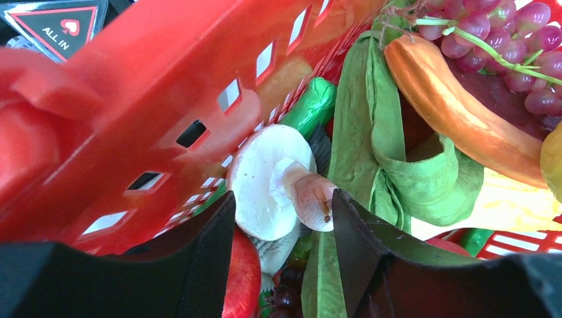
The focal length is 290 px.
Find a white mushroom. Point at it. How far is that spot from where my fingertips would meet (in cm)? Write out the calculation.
Where the fingertips would meet: pixel (285, 196), depth: about 14.9 cm
White mushroom: pixel (281, 192), depth: about 19.8 cm
Ahead = object depth - fingertip depth = 19.8 - 14.9 = 4.9 cm
Right of the fingertips: about -0.3 cm
Down from the fingertips: about 0.4 cm
Straight-line distance = sqrt(ahead^2 + right^2 + down^2) = sqrt(4.9^2 + (-0.3)^2 + 0.4^2) = 4.9 cm
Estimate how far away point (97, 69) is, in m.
0.06
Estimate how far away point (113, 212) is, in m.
0.10
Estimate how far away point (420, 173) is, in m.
0.16
